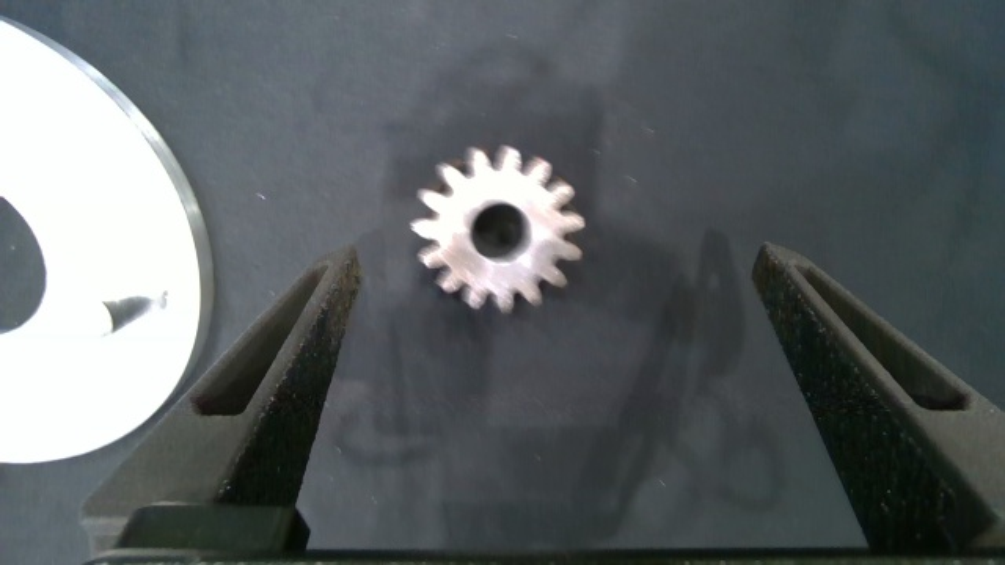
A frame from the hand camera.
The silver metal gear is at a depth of 12.9 centimeters.
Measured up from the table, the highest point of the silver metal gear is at 2.4 centimeters.
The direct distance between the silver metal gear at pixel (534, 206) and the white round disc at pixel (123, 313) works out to 11.2 centimeters.
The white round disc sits 13.4 centimeters from the camera.
